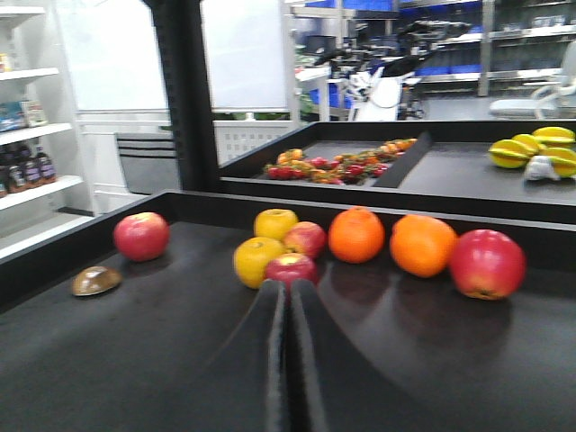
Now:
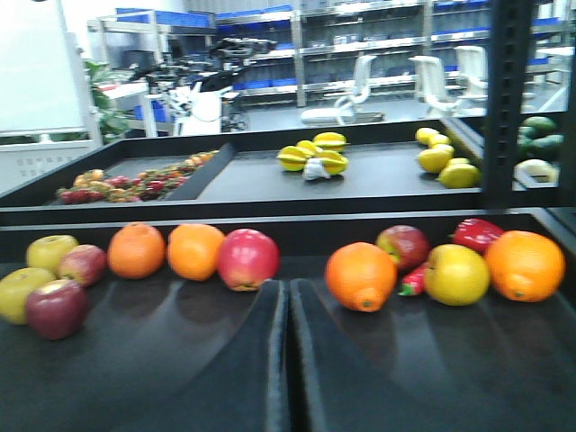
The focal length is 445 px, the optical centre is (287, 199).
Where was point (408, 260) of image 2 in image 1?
out of view
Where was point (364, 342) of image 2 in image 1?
out of view
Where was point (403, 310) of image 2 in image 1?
out of view
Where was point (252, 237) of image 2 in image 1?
[497, 240]
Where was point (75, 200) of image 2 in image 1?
[279, 176]
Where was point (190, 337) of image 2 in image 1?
[424, 338]
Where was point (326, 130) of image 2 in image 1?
[548, 125]
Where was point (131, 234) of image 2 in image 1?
[355, 218]
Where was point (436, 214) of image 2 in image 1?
out of view
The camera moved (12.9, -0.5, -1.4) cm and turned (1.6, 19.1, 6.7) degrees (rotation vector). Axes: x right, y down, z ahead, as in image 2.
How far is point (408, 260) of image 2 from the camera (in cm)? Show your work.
Same point in image 1: out of view, so can't triangulate
Depth by eye ≈ 67.1 cm
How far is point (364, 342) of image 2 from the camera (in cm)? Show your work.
Same point in image 1: out of view, so can't triangulate
Depth by eye ≈ 55.9 cm
